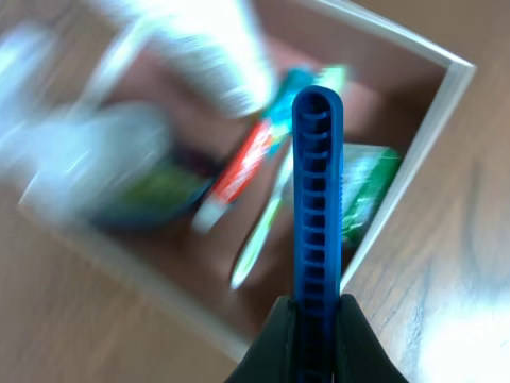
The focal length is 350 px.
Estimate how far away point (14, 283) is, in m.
0.304
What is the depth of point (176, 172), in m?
0.283
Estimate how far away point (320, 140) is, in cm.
7.8
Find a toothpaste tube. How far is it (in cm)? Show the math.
Location: (270, 132)
Edges: (202, 232), (309, 72)
Span in the image = √((309 − 202)² + (232 − 72)²) = 192 px
Actual span ≈ 15.4 cm
Distance from the camera = focal length × actual span / span in the image = 350 × 15.4 / 192 = 28.1 cm
